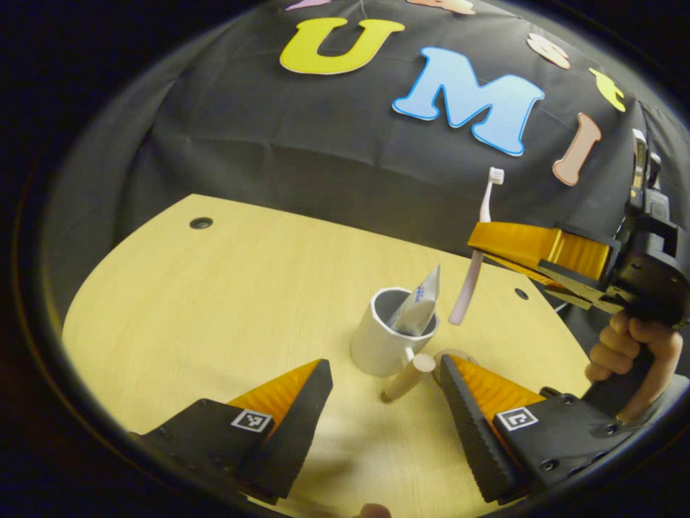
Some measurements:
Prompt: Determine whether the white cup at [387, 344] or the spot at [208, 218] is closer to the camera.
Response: white cup at [387, 344]

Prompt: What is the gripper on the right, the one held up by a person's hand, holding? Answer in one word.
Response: Toothbrush

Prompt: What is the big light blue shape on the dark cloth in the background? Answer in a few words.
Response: The letter M

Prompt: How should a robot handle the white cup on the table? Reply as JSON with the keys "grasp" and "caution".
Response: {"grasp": "hold it gently by the handle or around its sides", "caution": "keep it upright so that what is inside does not fall out"}

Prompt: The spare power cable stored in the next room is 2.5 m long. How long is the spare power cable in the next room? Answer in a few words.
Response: 2.5 m

